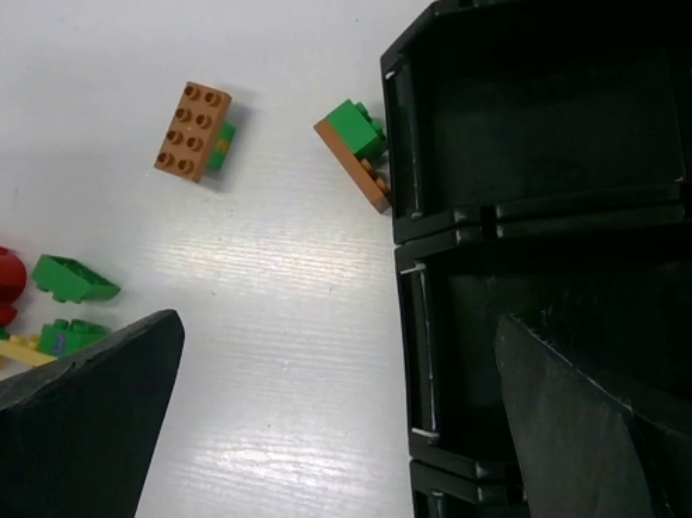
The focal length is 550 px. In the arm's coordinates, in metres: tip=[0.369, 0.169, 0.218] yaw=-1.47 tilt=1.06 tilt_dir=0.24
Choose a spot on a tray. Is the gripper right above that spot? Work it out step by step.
Tray: pixel (569, 206)
Spot straight below the gripper: (420, 337)
Error right in the picture ≈ 0.077 m
Error up in the picture ≈ 0.059 m
Picture right, in the arm's axes = (cos(yaw), sin(yaw)) = (cos(-1.47), sin(-1.47)) = (0.101, -0.995)
Picture up, in the arm's axes = (-sin(yaw), cos(yaw)) = (0.995, 0.101)
Move = error right × picture right + error up × picture up = 0.077 × (0.101, -0.995) + 0.059 × (0.995, 0.101) = (0.066, -0.071) m
Goal = tip + move = (0.369, 0.169) + (0.066, -0.071) = (0.435, 0.098) m
Distance to move = √(0.066² + (-0.071)²) = 0.097 m
Lined up (within 0.02 m)? 0.097 ≥ 0.02, so no
